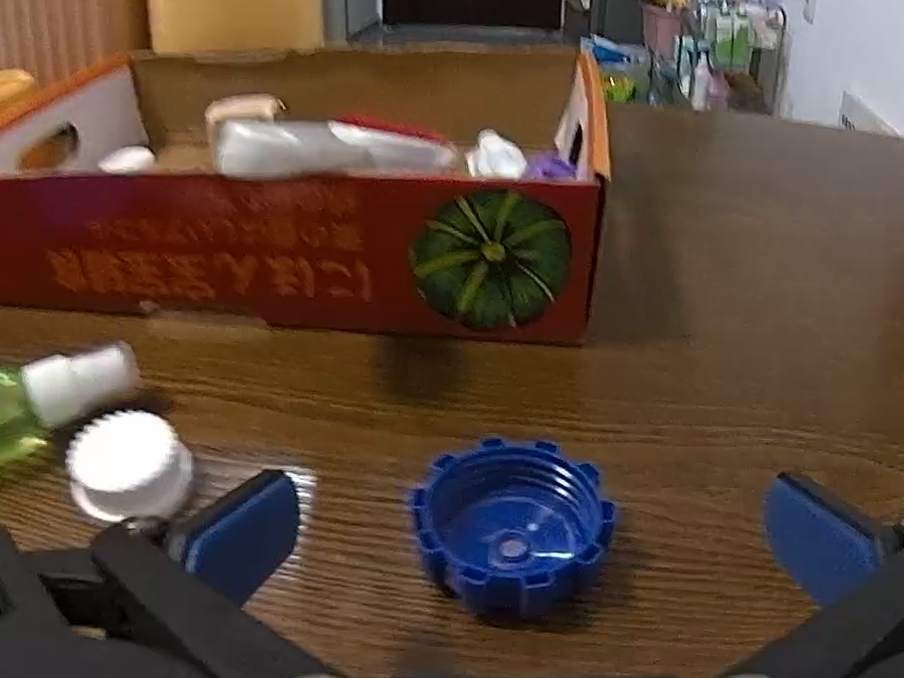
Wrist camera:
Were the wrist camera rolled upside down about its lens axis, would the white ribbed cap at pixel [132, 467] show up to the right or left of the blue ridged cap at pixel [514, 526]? right
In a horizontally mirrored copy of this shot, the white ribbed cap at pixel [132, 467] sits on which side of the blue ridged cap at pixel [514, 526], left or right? right
